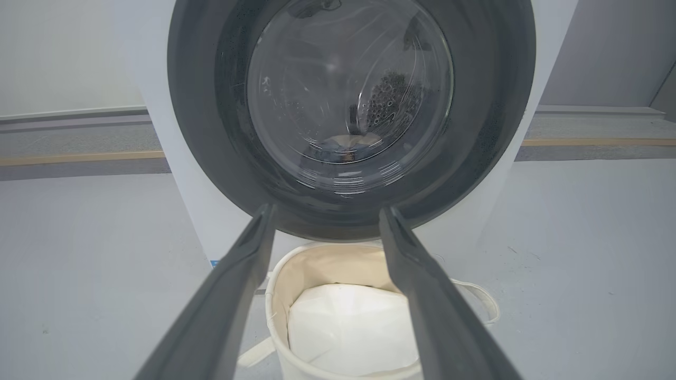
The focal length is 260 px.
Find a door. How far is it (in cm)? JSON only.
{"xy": [328, 209], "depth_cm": 44.8}
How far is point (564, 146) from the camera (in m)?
1.185
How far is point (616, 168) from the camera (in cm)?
116.1
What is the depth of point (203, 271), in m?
0.705
